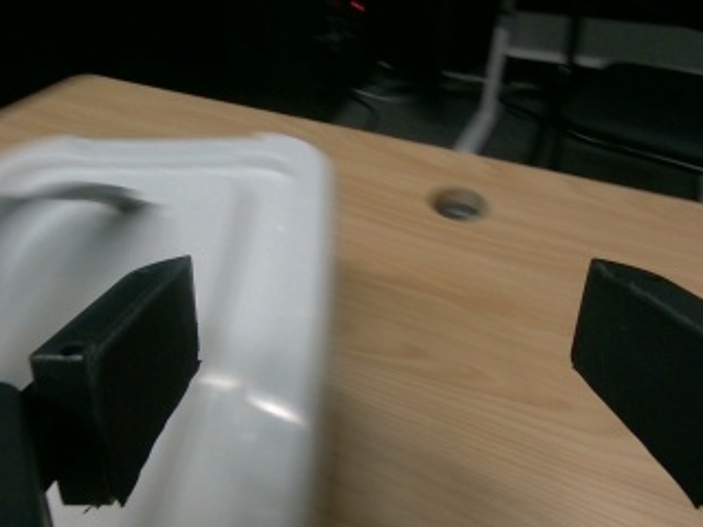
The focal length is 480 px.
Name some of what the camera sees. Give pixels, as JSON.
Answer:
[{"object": "lid", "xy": [205, 231]}]

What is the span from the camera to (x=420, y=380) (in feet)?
0.95

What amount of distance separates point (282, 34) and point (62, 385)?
1.60 metres

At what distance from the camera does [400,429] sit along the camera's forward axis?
26.6 cm

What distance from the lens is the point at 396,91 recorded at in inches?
82.38

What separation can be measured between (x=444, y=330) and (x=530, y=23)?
67.31 inches

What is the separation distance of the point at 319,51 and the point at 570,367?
5.082 ft

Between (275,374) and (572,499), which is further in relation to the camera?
(572,499)

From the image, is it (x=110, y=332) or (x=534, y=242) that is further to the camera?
(x=534, y=242)

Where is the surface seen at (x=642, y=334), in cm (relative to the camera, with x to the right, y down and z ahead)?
(4.7, 1.2, 7.9)

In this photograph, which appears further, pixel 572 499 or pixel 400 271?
pixel 400 271

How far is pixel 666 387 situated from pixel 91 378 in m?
0.08

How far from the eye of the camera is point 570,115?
979 mm

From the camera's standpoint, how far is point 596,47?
162.2cm

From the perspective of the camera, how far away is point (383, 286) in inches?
13.61

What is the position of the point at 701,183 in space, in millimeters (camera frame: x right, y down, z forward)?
(1116, -256, 1542)

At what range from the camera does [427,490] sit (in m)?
0.24

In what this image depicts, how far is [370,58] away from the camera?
2.15 meters
